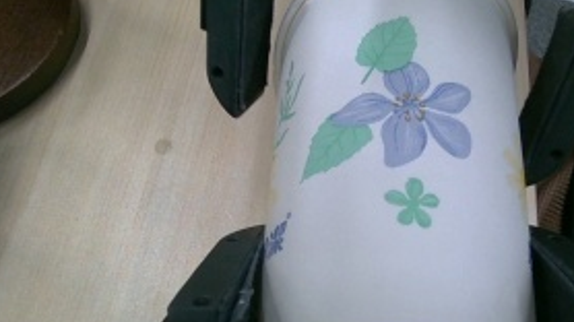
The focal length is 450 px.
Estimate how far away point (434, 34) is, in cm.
7.9
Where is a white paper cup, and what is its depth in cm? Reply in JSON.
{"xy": [399, 318], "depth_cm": 6.1}
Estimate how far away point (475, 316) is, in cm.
6.4
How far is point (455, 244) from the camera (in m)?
0.066
